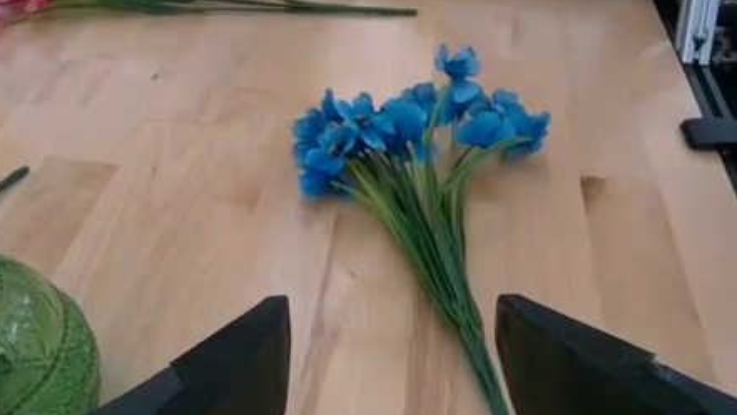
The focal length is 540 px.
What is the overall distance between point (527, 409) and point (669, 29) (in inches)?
18.55

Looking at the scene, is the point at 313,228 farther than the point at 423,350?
Yes

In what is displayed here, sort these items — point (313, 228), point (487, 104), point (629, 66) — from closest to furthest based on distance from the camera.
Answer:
point (313, 228), point (487, 104), point (629, 66)

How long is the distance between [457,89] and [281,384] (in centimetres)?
26.5

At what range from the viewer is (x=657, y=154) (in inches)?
14.14

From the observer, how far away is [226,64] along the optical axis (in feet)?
1.353

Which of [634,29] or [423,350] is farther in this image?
[634,29]

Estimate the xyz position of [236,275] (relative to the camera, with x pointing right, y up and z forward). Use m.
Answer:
(-0.070, -0.036, 0.281)

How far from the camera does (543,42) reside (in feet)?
1.472

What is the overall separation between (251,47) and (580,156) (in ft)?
0.846

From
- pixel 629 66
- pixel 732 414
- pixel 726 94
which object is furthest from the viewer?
pixel 726 94

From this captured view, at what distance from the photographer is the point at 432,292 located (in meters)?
0.269

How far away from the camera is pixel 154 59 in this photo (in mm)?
414

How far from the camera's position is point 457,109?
331 mm

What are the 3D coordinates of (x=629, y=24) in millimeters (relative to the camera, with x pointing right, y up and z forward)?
(220, 154, 473)

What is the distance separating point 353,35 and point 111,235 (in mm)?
253

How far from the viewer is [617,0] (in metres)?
0.501

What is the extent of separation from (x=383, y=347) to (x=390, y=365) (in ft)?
0.033

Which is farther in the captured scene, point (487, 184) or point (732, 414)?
point (487, 184)

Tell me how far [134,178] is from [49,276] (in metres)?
0.079

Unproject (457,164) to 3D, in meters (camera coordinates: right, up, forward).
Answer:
(0.050, 0.024, 0.312)

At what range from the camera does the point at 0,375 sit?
16.8 centimetres

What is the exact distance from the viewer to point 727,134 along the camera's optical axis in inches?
14.25
